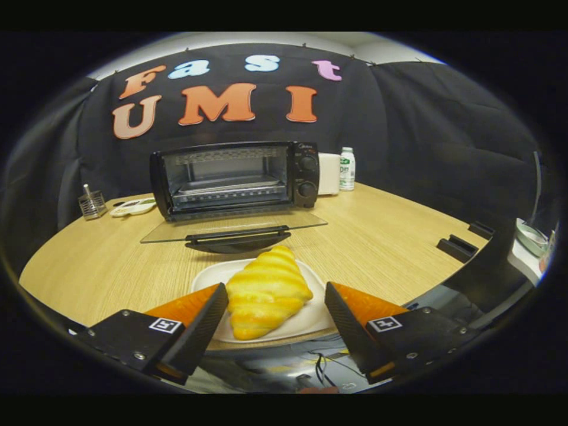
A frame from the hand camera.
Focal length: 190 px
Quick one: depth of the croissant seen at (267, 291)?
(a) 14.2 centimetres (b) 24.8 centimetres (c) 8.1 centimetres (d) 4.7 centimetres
a
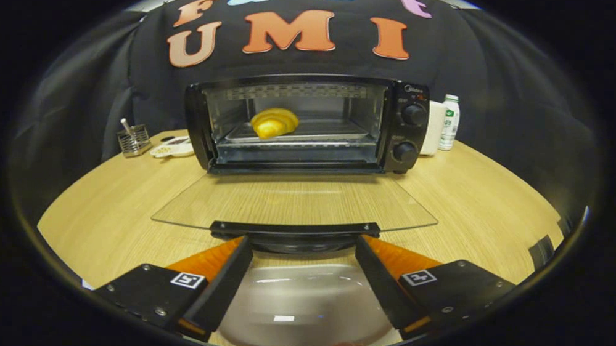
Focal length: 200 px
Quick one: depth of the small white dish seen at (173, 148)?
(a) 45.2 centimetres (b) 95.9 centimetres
a
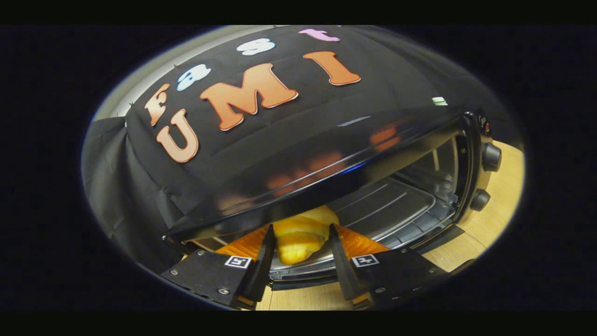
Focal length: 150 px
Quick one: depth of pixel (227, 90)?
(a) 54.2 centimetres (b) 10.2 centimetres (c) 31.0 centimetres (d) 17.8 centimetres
a
